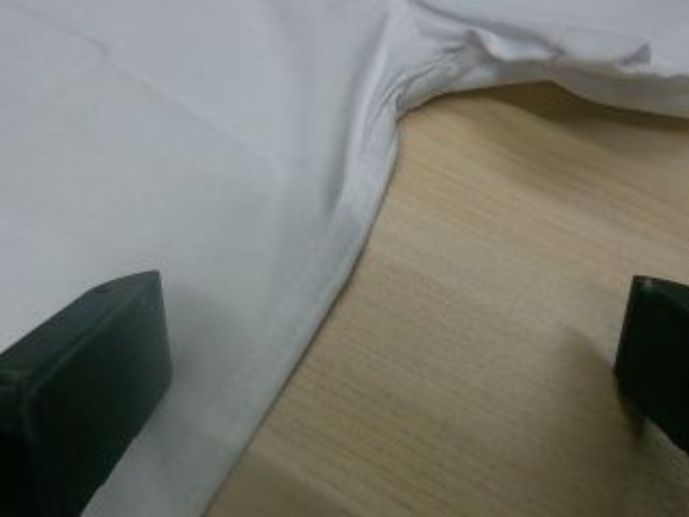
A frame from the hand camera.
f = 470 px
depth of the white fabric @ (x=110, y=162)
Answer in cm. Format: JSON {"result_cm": 12.1}
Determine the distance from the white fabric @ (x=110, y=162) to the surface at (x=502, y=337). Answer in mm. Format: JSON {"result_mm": 105}
